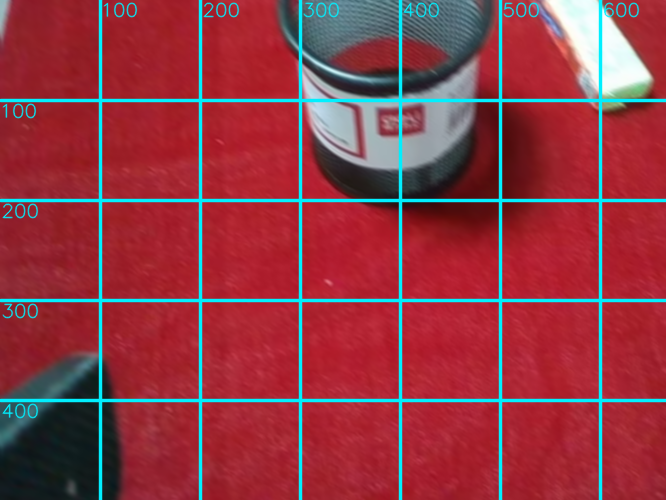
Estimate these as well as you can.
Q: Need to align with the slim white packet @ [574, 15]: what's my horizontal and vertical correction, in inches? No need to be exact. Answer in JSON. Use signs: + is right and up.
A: {"right_in": 3, "up_in": 0}
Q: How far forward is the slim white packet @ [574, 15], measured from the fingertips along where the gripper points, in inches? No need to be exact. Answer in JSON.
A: {"result_in": 13}
